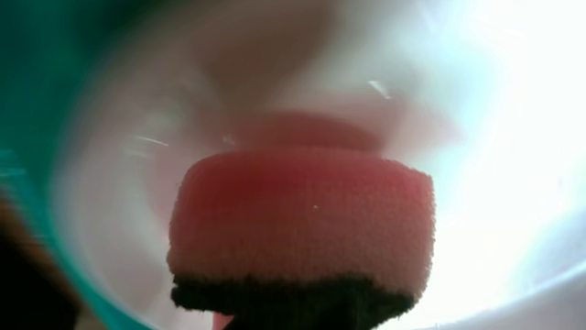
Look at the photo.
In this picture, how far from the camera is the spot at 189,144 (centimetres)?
About 8.1 centimetres.
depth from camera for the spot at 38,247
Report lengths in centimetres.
About 12.4 centimetres.
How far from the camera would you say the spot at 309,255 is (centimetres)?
About 6.3 centimetres.
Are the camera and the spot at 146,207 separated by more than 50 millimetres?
Yes.
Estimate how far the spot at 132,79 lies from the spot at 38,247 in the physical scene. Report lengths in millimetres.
About 105 millimetres.
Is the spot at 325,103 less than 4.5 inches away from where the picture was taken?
Yes.
